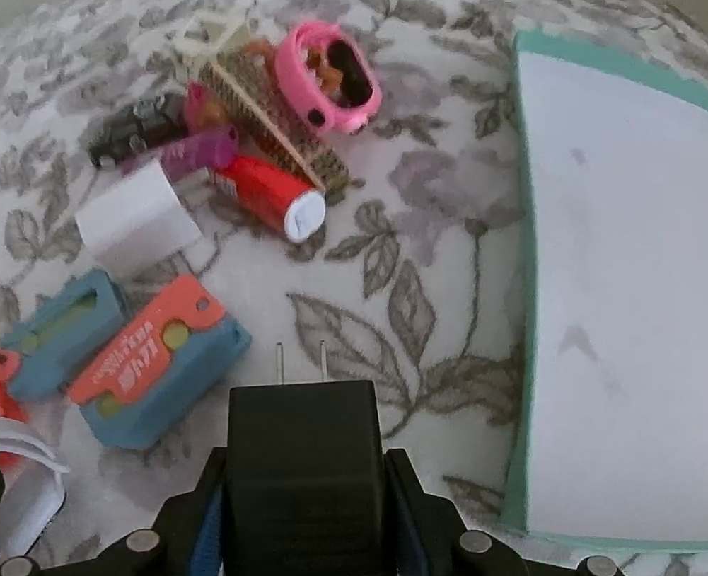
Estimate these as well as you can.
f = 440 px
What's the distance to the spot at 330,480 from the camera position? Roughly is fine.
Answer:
Roughly 4 inches from the viewpoint.
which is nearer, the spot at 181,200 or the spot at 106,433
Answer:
The spot at 106,433 is in front.
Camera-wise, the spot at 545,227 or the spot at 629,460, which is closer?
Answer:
The spot at 629,460 is closer to the camera.
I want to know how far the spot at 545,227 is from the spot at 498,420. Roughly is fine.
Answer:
It's about 3 inches.
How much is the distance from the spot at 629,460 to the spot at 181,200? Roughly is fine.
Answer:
About 8 inches.
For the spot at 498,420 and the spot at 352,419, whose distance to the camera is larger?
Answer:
Farther: the spot at 498,420
